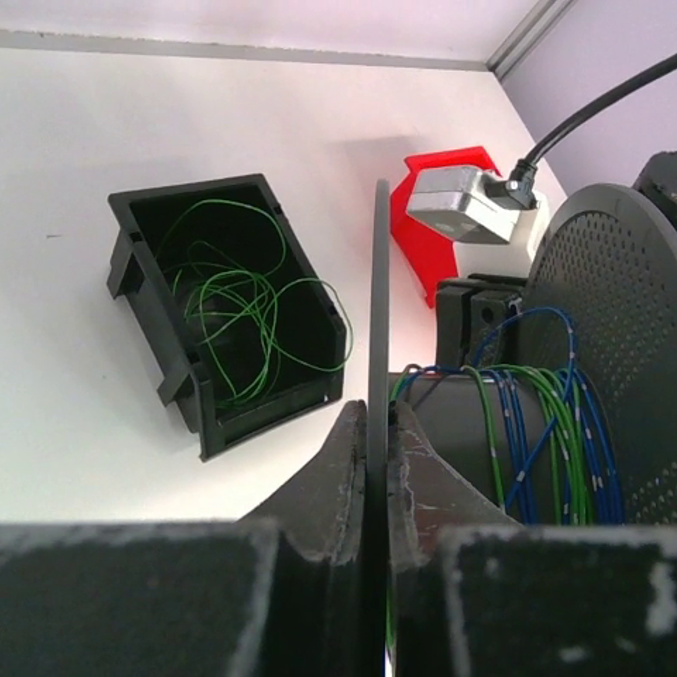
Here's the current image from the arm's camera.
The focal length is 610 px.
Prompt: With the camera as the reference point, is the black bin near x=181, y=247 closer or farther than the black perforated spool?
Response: farther

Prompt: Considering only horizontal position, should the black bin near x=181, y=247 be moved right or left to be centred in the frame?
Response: right

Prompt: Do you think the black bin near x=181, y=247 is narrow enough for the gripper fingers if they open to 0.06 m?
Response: no

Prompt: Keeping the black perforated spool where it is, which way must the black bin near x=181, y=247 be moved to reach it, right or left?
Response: right

